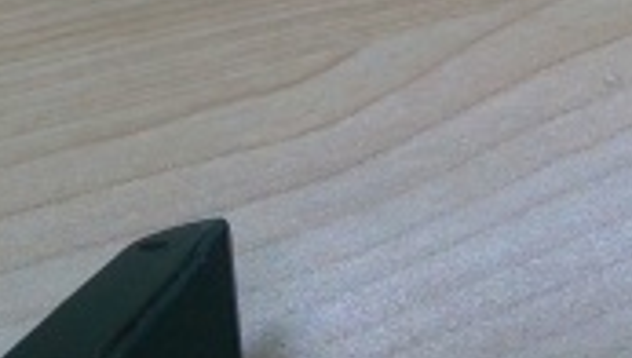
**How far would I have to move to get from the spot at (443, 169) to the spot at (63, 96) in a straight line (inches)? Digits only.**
2.5

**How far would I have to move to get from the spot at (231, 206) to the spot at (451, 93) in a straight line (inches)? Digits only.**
1.6

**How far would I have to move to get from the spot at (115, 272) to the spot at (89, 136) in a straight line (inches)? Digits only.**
2.3

